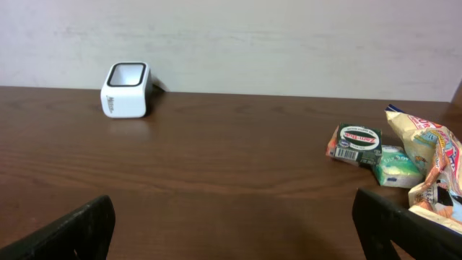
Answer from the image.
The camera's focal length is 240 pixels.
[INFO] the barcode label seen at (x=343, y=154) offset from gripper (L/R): 7.1 in to the right
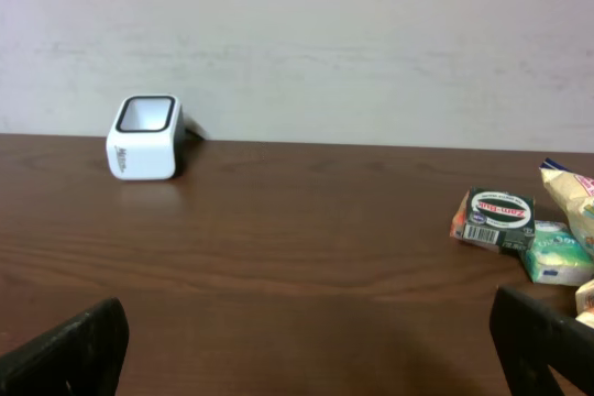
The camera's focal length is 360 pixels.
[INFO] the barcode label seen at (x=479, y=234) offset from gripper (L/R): 7.2 in to the right
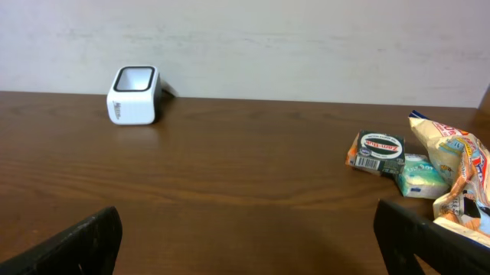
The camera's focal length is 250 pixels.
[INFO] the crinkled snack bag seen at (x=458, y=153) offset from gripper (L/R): 10.4 in to the right
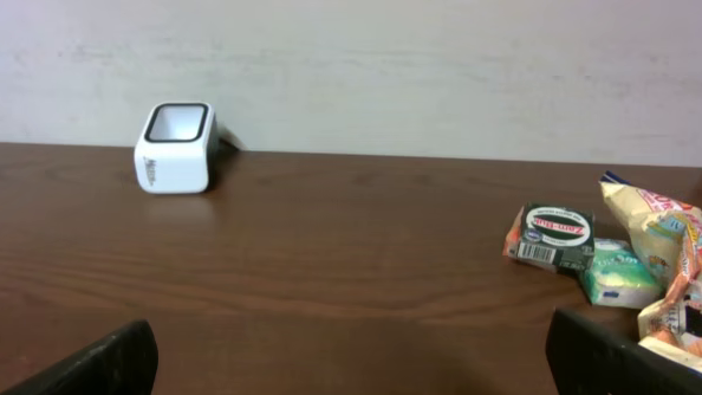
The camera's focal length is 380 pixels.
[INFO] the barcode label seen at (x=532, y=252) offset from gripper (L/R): 7.1 in to the right
